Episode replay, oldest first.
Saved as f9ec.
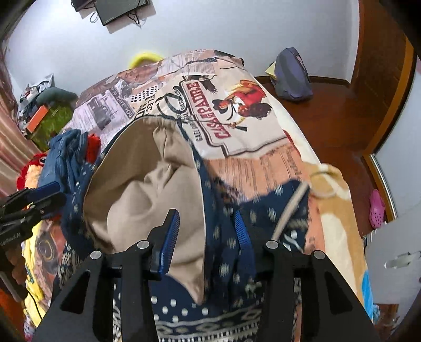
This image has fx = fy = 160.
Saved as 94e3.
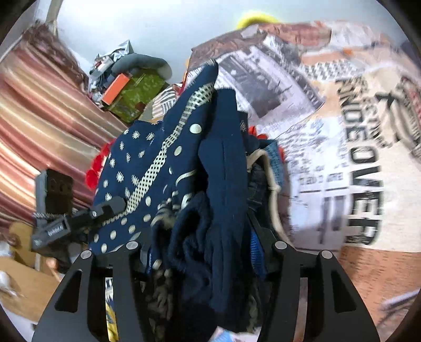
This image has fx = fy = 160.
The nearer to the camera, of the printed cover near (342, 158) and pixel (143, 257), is pixel (143, 257).
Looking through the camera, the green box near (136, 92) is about 118 cm away.
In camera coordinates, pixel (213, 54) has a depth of 33 cm.
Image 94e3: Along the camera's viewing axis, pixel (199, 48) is 35 cm out.
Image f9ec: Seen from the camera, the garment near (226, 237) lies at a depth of 15 cm.
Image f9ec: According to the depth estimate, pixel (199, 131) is 33 cm from the camera.
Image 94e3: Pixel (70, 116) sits 115 cm from the camera.
